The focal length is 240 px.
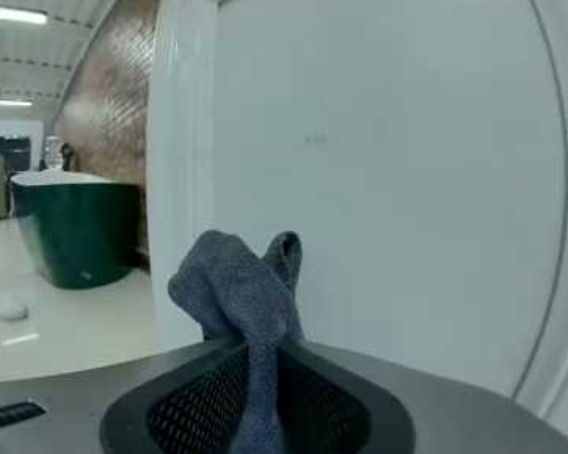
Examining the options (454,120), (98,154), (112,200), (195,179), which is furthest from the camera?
(98,154)

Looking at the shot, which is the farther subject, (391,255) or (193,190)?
(193,190)

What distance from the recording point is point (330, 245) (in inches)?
4.75

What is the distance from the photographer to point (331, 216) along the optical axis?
0.119 meters

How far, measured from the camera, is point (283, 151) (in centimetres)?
12.9

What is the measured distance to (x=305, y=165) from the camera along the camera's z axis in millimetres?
123

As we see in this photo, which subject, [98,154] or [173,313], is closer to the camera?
[173,313]

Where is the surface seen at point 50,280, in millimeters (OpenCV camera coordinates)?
(-1201, 294, 896)

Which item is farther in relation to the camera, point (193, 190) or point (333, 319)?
point (193, 190)

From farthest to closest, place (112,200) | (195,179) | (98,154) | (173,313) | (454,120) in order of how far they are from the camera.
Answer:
(98,154) > (112,200) > (173,313) > (195,179) > (454,120)

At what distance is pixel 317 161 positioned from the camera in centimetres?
11.9

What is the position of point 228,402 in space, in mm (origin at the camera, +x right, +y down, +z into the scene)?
(-21, 70, 81)

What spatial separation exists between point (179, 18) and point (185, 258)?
8.85 inches

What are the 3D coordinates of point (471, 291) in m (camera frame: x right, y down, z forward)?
(0.080, 0.028, 0.087)

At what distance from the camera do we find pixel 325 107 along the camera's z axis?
11.2 cm

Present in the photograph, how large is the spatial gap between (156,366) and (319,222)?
0.097 m

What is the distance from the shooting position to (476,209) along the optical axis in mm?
83

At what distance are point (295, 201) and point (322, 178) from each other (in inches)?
0.78

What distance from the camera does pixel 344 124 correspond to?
109 mm

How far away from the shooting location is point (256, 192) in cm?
14.3

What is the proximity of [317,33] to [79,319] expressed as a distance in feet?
3.589

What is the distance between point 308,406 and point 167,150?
0.206m

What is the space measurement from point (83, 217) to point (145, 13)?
4.971 ft
